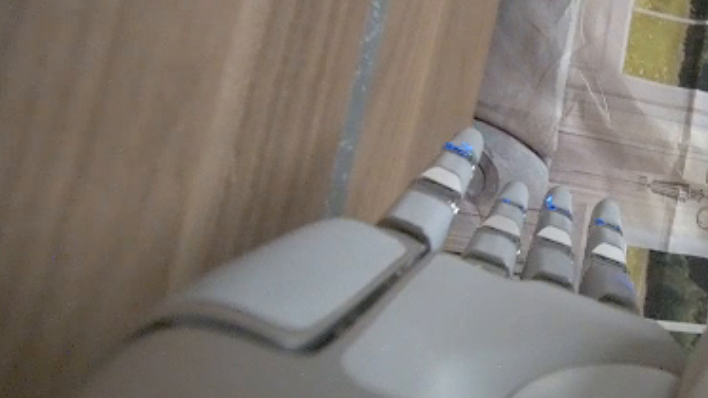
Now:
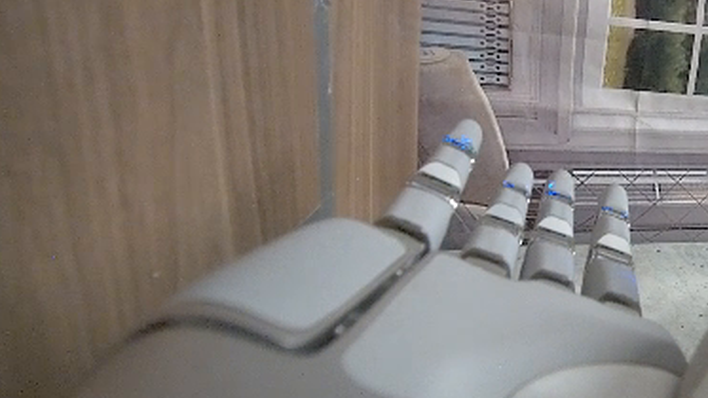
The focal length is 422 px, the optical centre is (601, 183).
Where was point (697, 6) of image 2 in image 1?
out of view
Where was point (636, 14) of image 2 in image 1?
[645, 312]
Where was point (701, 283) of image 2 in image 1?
out of view
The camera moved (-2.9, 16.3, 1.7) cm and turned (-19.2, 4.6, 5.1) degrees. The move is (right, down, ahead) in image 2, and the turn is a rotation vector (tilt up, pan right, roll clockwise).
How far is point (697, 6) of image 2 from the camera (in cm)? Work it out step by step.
In image 1: out of view, so can't triangulate
Estimated depth ≈ 55.3 cm
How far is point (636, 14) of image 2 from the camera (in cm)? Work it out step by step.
In image 1: (645, 312)
Lens distortion: small, but non-square pixels can throw off triangulation
Estimated depth ≈ 53.8 cm
